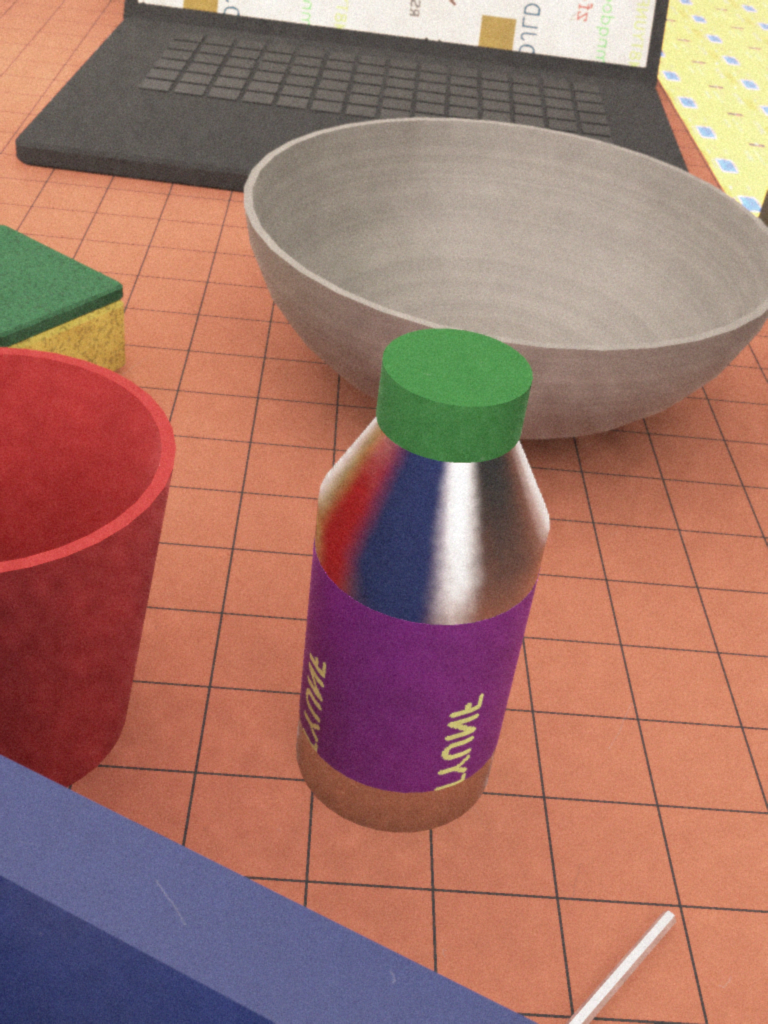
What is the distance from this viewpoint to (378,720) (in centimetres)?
25.9

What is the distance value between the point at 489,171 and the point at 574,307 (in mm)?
71

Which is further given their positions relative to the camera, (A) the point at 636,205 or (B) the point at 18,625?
(A) the point at 636,205

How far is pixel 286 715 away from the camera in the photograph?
0.307 meters

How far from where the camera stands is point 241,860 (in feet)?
0.886

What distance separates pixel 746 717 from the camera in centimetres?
32.4

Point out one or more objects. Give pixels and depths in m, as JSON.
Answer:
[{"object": "bottle", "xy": [421, 586], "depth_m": 0.234}, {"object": "bowl", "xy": [511, 259], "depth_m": 0.503}]

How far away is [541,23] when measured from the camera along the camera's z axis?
74.3 centimetres

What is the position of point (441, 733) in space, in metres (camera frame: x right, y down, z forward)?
(0.013, 0.049, 0.261)

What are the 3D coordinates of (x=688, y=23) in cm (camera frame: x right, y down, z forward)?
(91.3, -146.5, 350.8)

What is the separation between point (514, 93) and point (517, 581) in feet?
1.758

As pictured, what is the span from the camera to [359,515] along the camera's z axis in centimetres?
23.7

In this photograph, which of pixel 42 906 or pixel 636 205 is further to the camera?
pixel 636 205

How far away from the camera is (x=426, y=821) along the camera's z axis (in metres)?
0.280

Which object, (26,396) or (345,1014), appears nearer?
(345,1014)

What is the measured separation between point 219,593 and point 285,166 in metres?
0.189

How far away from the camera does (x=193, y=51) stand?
0.701m
